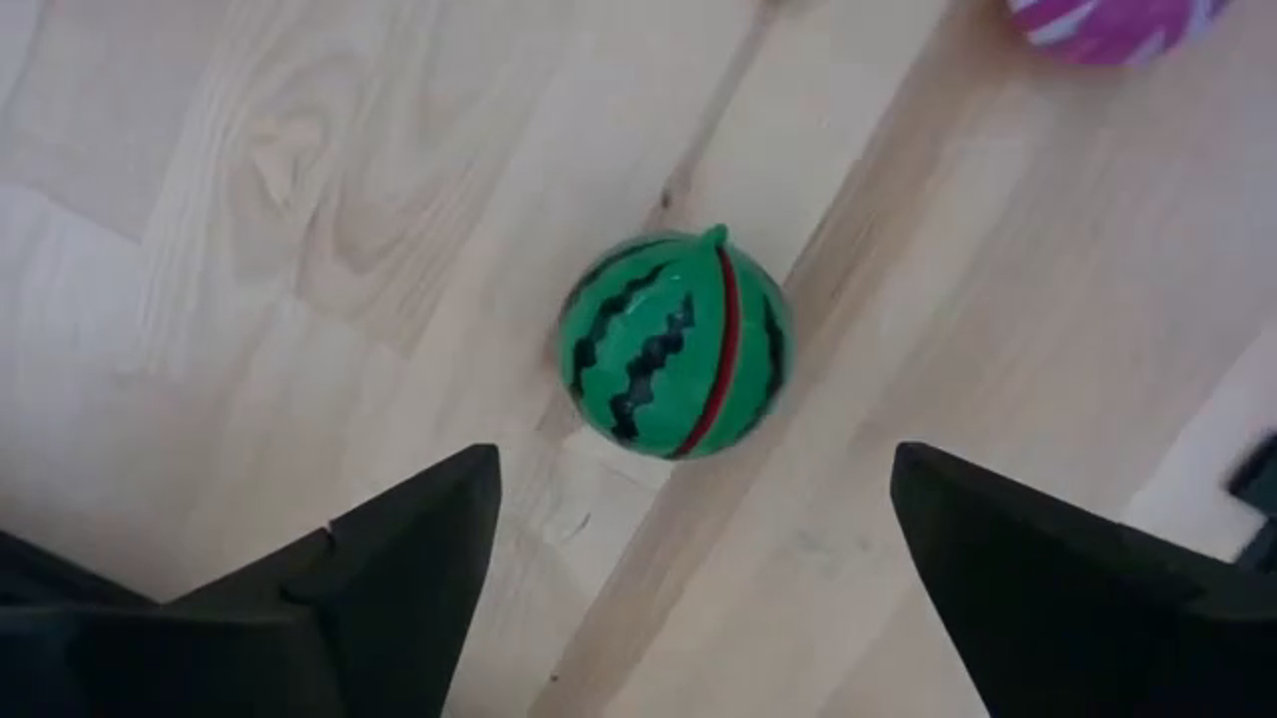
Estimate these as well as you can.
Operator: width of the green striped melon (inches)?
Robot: 2.3
